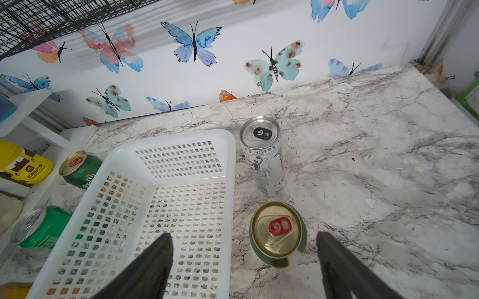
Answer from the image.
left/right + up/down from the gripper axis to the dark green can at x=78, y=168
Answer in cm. To line the gripper up with the dark green can at x=78, y=168 in its own frame, it should move 30.7 centimeters to the left and 8.5 centimeters down.
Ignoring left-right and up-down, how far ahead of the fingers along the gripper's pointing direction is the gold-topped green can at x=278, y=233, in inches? Roughly 2.3 inches.
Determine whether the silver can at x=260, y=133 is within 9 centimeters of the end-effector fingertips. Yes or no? No.
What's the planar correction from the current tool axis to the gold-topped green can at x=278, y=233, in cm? The gripper should go 3.9 centimeters to the right and 6.6 centimeters down.
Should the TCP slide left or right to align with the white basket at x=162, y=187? Left, as far as I can tell.
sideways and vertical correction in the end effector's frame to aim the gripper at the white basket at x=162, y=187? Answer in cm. Aligning the claw with the white basket at x=162, y=187 in the end effector's frame takes 18.1 centimeters to the left and 15.6 centimeters down.
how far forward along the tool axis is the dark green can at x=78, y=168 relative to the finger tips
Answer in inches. It's 7.9 inches.
